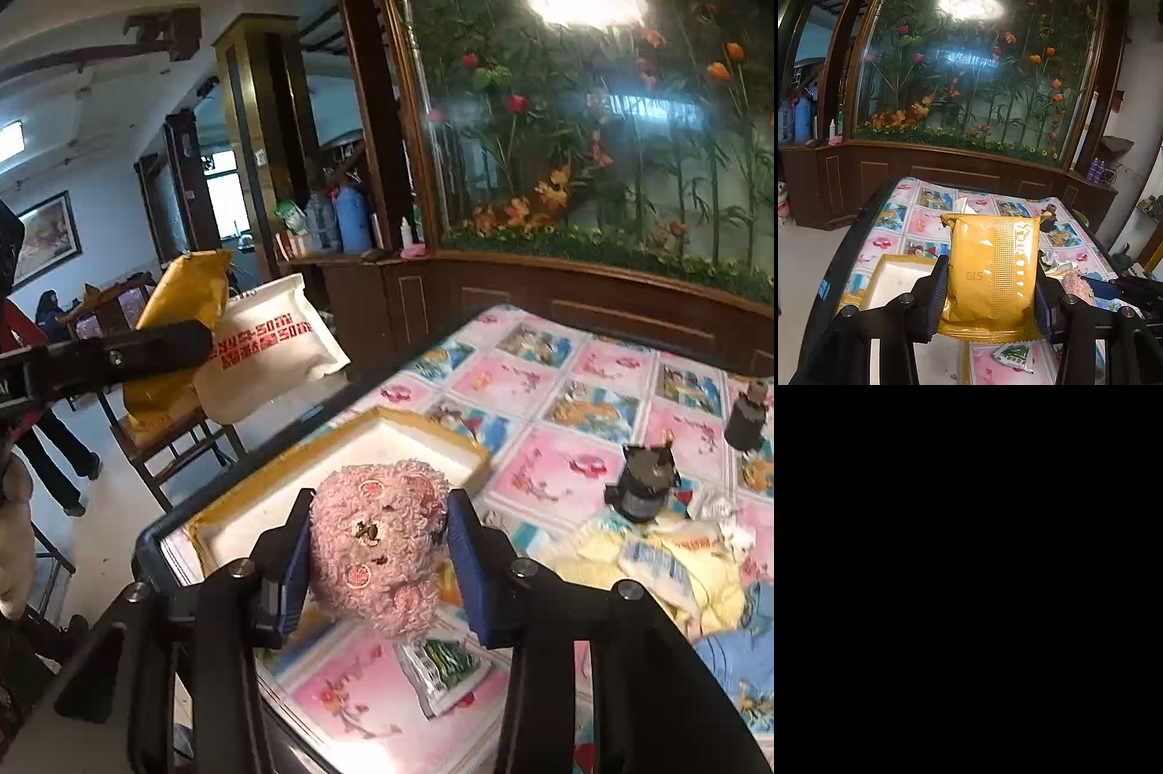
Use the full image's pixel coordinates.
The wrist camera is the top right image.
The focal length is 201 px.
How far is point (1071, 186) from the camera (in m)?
1.594
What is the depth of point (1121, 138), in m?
1.539
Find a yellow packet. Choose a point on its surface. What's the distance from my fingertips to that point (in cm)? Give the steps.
Where the fingertips would meet: pixel (986, 265), depth: about 13.1 cm
Yellow packet: pixel (993, 271), depth: about 10.2 cm
Ahead = object depth - fingertip depth = 10.2 - 13.1 = -2.9 cm
Right of the fingertips: about 0.3 cm
Down from the fingertips: about -0.5 cm
Total distance = sqrt(ahead^2 + right^2 + down^2) = sqrt((-2.9)^2 + 0.3^2 + (-0.5)^2) = 3.0 cm
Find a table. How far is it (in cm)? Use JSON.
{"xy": [931, 209], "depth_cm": 63.1}
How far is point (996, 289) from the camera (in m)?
0.099
